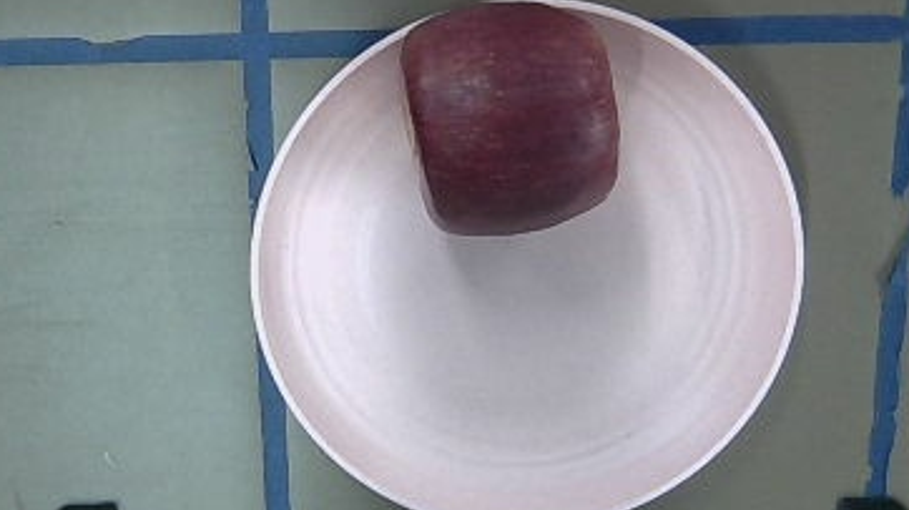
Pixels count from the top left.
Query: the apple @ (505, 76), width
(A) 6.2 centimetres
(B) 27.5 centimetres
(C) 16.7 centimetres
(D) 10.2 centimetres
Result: A
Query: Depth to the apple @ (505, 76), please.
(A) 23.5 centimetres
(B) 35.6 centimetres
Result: B
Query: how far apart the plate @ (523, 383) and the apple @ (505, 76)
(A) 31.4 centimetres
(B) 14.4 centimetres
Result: B
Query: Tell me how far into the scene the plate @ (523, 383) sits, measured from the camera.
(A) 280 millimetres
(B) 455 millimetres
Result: B
